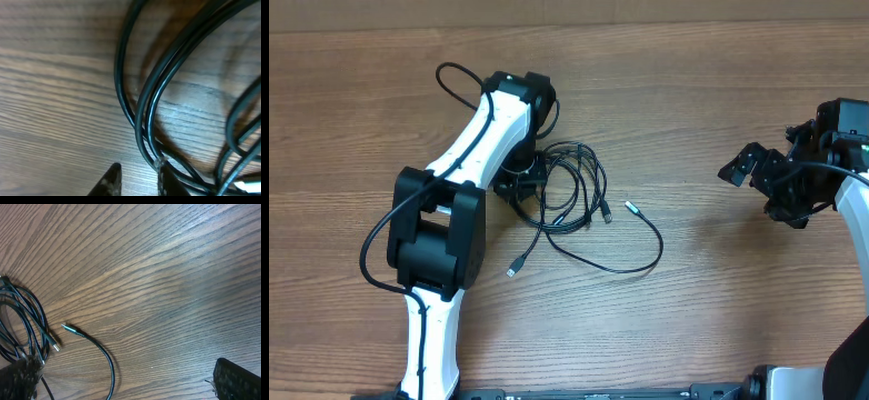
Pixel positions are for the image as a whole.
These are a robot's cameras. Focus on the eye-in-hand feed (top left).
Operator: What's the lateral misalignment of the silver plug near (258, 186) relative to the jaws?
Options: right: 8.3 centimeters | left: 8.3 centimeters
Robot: right: 8.3 centimeters
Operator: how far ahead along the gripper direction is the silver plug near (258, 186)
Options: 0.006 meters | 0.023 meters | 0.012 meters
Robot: 0.023 meters
